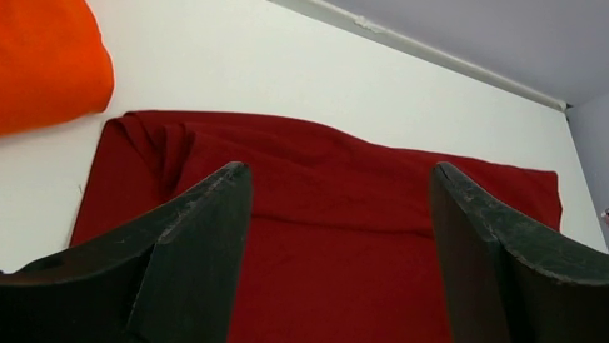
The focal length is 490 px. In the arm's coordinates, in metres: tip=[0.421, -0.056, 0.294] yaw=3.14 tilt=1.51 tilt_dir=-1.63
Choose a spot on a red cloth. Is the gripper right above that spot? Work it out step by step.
Red cloth: pixel (340, 319)
Going straight down, the gripper lands at: (105, 319)
Offset right in the picture ≈ 0.197 m
Offset up in the picture ≈ 0.024 m
Picture right, in the arm's axes = (cos(yaw), sin(yaw)) = (cos(3.14), sin(3.14)) = (-1.000, 0.002)
Picture up, in the arm's axes = (-sin(yaw), cos(yaw)) = (-0.002, -1.000)
Move = offset right × picture right + offset up × picture up = 0.197 × (-1.000, 0.002) + 0.024 × (-0.002, -1.000) = (-0.197, -0.024) m
Target = tip + move = (0.421, -0.056) + (-0.197, -0.024) = (0.224, -0.080) m
Length of the move = √((-0.197)² + (-0.024)²) = 0.198 m
Lined up (within 0.02 m)? 0.198 ≥ 0.02, so no
